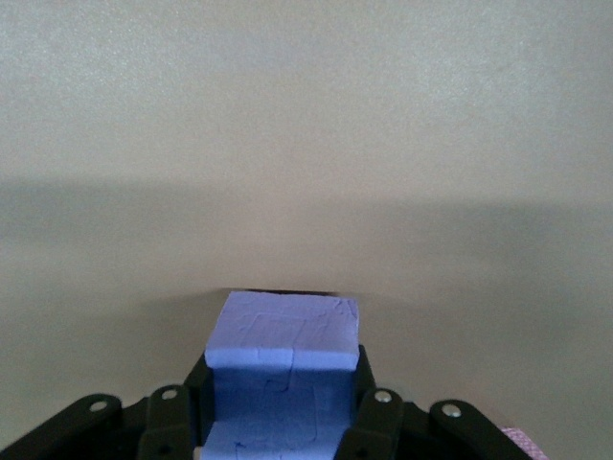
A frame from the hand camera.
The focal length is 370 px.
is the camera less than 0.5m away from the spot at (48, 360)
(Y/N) Y
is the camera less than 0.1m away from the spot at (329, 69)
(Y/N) N
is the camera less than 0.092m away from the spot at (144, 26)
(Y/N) N
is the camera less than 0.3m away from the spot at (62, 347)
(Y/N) Y
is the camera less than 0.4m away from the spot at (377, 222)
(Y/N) Y
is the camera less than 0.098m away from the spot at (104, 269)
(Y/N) N
